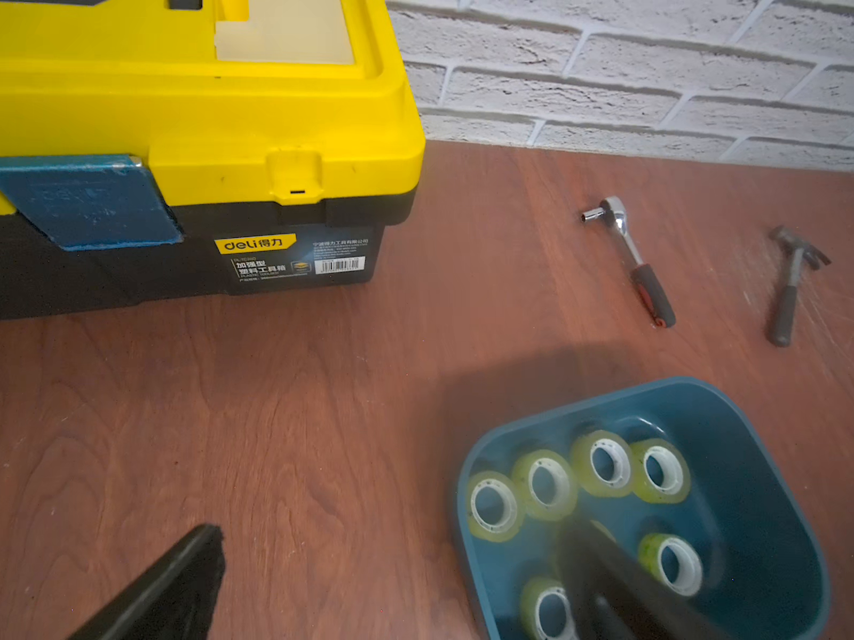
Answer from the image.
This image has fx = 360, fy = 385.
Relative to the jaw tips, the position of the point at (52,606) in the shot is lower.
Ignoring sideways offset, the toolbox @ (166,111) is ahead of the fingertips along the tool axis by 12.6cm.
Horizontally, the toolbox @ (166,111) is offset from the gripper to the left.
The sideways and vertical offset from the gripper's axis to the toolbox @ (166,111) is 10.4cm to the left and 9.7cm up.
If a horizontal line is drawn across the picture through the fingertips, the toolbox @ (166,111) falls above it.
